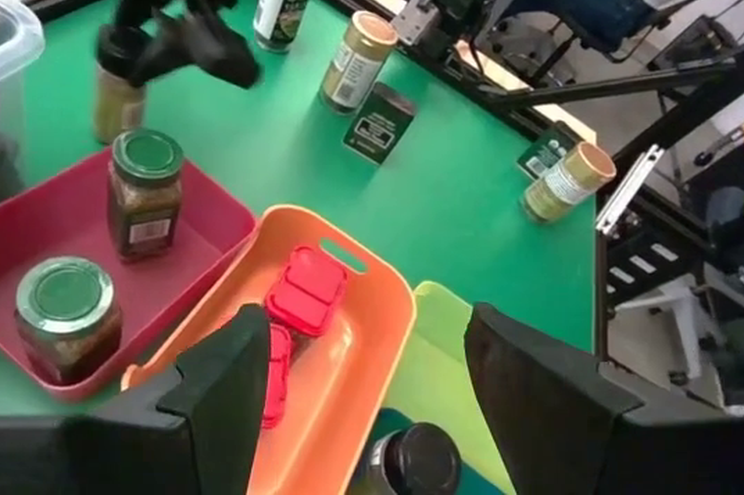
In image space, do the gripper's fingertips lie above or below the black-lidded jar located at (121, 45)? below
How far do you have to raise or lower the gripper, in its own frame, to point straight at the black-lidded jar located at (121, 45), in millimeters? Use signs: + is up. +87
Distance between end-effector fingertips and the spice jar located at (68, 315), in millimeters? 184
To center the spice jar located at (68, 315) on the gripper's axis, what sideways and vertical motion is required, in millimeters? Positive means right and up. [-141, -54]
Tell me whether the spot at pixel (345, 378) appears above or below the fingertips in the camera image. below
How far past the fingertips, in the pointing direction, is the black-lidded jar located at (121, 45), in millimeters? 289
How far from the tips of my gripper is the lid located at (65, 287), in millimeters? 192
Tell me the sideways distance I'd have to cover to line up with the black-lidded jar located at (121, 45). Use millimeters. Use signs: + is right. -172
